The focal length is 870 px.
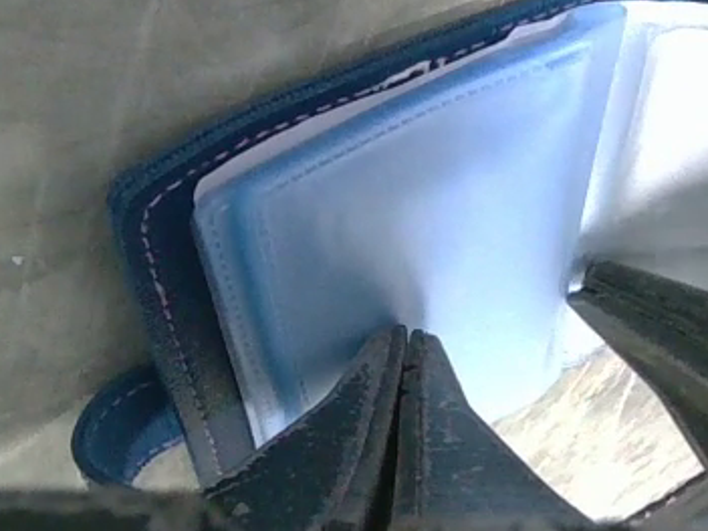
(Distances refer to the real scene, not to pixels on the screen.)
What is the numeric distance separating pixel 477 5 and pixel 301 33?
27 mm

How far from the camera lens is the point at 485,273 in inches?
5.99

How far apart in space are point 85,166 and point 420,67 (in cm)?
4.5

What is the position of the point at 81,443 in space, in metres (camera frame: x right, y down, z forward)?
(-0.039, 0.026, 0.131)

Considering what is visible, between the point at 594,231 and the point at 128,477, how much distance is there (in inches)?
3.66

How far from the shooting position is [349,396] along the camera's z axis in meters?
0.11

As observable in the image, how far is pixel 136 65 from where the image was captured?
10.0 centimetres

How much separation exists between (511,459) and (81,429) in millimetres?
69

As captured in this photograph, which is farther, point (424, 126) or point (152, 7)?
point (424, 126)

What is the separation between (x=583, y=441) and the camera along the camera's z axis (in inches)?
10.11

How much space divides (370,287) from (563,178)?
0.128ft

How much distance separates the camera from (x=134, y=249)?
11.1 cm

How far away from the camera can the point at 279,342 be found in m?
0.13

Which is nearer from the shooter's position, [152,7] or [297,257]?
[152,7]

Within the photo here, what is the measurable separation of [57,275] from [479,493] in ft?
0.20

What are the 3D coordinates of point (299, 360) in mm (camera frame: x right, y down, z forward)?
(-8, 15, 137)

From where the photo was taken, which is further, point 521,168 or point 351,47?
point 521,168

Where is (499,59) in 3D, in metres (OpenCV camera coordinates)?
(0.021, -0.029, 0.122)

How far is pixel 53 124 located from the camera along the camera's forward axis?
0.328 ft

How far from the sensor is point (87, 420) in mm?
131

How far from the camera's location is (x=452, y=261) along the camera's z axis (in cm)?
14.6
